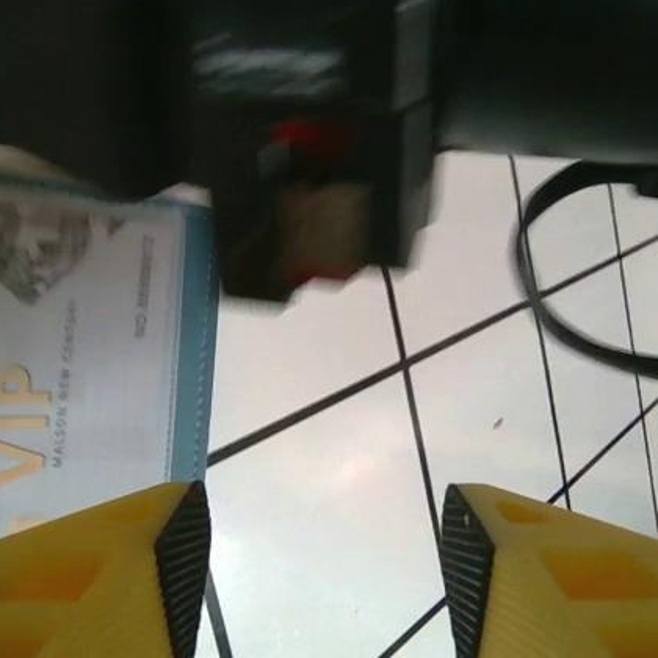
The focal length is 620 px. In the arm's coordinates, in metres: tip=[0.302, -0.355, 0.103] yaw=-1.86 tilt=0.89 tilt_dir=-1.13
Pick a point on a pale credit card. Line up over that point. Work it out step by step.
Pale credit card: at (38, 362)
Going straight down, the gripper lands at: (89, 439)
Gap right in the picture: about -0.013 m
Gap up in the picture: about 0.020 m
Picture right, in the arm's axes = (cos(yaw), sin(yaw)) = (cos(-1.86), sin(-1.86)) = (-0.285, -0.958)
Picture up, in the arm's axes = (-sin(yaw), cos(yaw)) = (0.958, -0.285)
Move = gap right * picture right + gap up * picture up = -0.013 * (-0.285, -0.958) + 0.020 * (0.958, -0.285) = (0.023, 0.007) m
Goal = tip + move = (0.302, -0.355) + (0.023, 0.007) = (0.325, -0.348) m
Length of the move = sqrt(0.023^2 + 0.007^2) = 0.024 m
Already lined up (within 0.02 m)? 0.024 >= 0.02, so no
